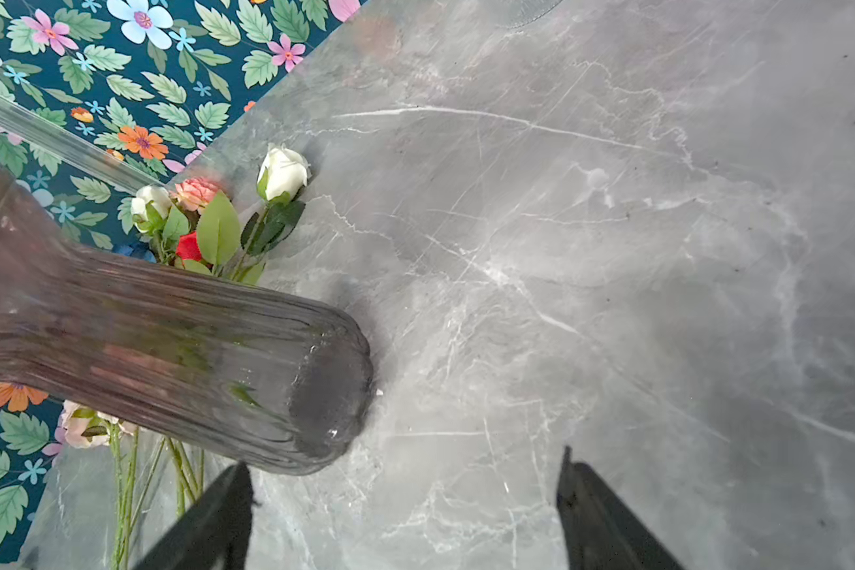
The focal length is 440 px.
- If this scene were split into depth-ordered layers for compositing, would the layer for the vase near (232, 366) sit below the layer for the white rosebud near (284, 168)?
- no
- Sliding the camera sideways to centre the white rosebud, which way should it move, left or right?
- left
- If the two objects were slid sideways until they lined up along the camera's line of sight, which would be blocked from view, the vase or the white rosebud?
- the white rosebud
